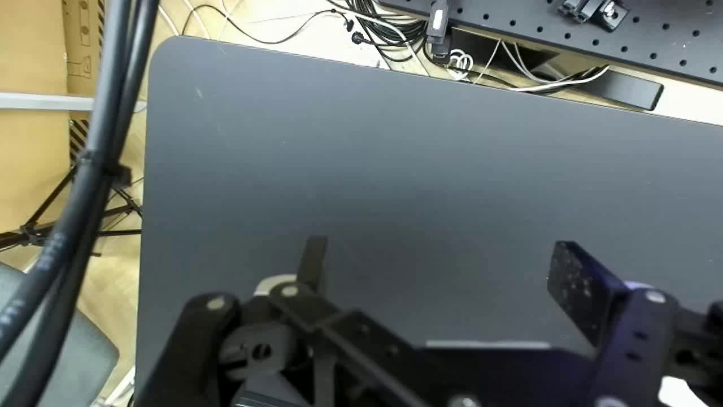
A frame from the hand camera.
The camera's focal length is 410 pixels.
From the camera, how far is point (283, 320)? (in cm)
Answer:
The camera is 10.8 centimetres from point (283, 320).
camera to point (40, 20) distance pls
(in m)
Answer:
It's roughly 1.216 metres from the lens.
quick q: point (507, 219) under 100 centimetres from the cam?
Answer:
Yes
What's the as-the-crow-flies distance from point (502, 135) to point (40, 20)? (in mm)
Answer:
1402 millimetres
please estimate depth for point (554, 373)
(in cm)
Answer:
Around 8.8 centimetres.
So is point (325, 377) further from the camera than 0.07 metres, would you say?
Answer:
Yes
